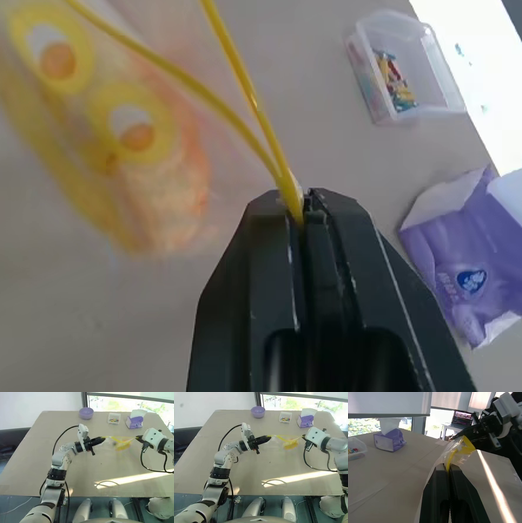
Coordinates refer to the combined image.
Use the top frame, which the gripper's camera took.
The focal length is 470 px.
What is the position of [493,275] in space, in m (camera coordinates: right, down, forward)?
(0.178, 0.060, 0.360)

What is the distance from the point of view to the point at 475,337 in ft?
1.277

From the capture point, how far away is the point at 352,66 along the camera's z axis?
435 millimetres

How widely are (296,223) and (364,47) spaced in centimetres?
38.3

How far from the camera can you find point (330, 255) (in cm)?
7.3

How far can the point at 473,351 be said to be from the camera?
0.406 meters

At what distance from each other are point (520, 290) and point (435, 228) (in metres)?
0.084

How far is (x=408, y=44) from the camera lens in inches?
20.76

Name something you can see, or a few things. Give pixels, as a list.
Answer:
- snack [157, 186]

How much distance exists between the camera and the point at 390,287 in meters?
0.068

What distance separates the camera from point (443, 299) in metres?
0.383

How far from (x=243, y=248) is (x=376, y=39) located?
0.457 meters

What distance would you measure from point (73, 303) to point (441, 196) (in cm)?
31.2

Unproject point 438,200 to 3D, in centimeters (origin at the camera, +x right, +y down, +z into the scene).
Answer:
(14.8, 0.3, 39.0)

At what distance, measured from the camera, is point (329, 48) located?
1.377 ft
